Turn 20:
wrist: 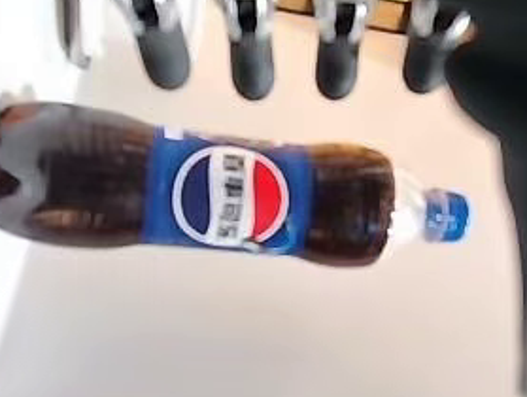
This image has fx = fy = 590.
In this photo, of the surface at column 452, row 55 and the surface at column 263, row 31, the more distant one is the surface at column 263, row 31.
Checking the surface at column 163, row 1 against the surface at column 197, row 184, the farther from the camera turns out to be the surface at column 197, row 184.
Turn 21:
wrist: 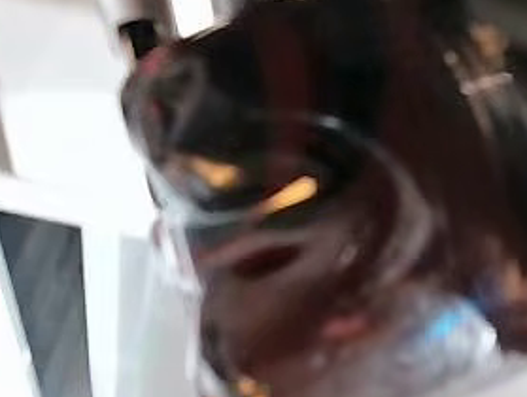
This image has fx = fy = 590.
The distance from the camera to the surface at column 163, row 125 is 9.6 centimetres.
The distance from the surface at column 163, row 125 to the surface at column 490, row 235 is 5.4 centimetres.
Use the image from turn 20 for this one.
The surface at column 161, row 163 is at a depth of 24.7 centimetres.
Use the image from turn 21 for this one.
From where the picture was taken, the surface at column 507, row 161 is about 8.7 centimetres away.
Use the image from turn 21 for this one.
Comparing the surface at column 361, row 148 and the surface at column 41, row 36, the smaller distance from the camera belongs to the surface at column 361, row 148.
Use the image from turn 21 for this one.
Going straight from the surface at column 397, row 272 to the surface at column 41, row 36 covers 20.2 centimetres.
